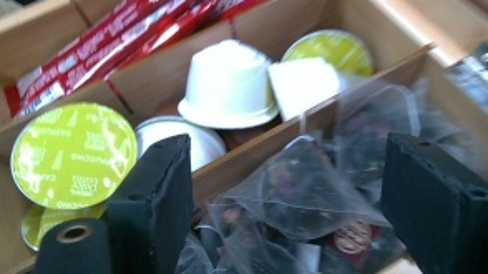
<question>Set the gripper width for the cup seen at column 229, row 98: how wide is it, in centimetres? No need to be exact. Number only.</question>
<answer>4</answer>
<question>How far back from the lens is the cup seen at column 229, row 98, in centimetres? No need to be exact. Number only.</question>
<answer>17</answer>
